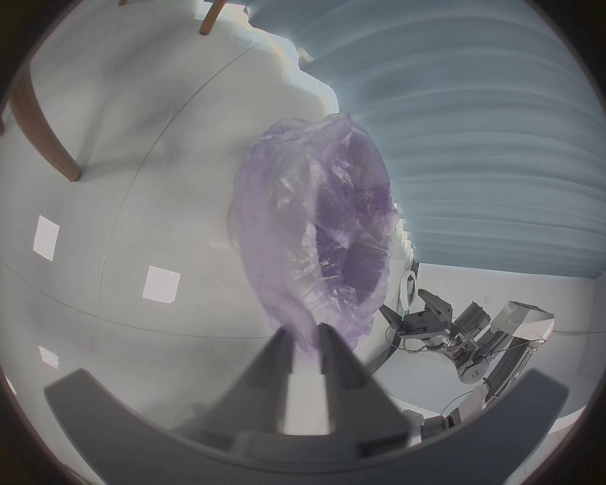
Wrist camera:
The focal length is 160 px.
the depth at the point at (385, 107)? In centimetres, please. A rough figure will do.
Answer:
Roughly 39 centimetres
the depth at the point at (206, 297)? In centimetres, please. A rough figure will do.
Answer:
Roughly 29 centimetres
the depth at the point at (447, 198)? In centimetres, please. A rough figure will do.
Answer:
Roughly 67 centimetres
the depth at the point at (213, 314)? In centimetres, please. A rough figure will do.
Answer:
Roughly 30 centimetres
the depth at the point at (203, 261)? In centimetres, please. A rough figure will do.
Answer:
Roughly 28 centimetres
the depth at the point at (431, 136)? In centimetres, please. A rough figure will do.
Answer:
Roughly 42 centimetres
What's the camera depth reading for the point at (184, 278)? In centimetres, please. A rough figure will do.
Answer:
Roughly 25 centimetres
